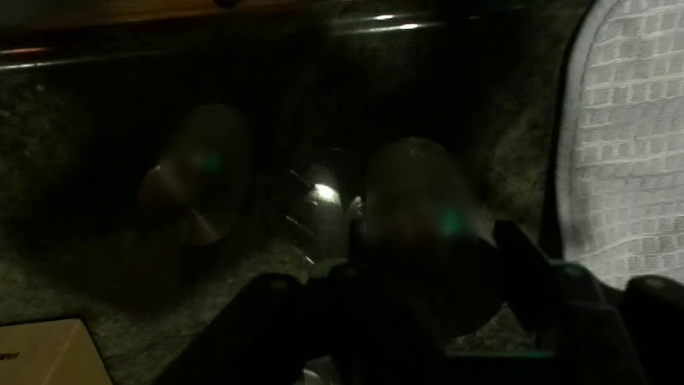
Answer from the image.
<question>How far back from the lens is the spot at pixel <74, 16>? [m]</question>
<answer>Roughly 0.269 metres from the viewpoint.</answer>
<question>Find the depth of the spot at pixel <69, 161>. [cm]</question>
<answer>Close to 29.3 centimetres.</answer>
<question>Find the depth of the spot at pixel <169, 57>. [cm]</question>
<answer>Looks like 27.1 centimetres.</answer>
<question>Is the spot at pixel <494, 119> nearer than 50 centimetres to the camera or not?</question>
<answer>yes</answer>
